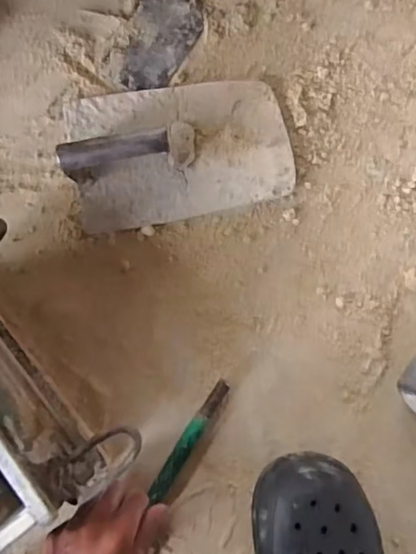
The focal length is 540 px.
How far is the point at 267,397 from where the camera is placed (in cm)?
57.8

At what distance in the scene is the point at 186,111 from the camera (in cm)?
56.6

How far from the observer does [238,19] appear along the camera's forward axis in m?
0.57

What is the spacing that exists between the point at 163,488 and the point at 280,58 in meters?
0.46

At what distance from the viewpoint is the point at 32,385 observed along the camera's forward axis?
22.01 inches

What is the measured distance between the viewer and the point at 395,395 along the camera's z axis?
583mm

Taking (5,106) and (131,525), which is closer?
(131,525)

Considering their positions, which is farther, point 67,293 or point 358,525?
point 67,293

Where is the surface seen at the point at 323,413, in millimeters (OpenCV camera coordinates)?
(123, 143, 581)

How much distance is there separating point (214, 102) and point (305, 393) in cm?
32.4

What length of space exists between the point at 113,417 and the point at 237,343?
0.15 m

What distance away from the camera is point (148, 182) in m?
0.57

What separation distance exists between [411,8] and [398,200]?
21.0 cm

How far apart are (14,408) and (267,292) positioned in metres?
0.27

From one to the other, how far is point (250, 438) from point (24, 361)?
0.24m

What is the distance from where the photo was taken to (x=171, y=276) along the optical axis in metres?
0.57

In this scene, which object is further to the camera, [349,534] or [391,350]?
[391,350]

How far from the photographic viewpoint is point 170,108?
567 mm

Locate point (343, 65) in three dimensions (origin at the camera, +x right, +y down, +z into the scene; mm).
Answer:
(148, -231, 569)

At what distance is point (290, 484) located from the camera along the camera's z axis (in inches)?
20.33

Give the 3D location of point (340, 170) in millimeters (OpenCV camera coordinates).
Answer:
(144, -117, 575)
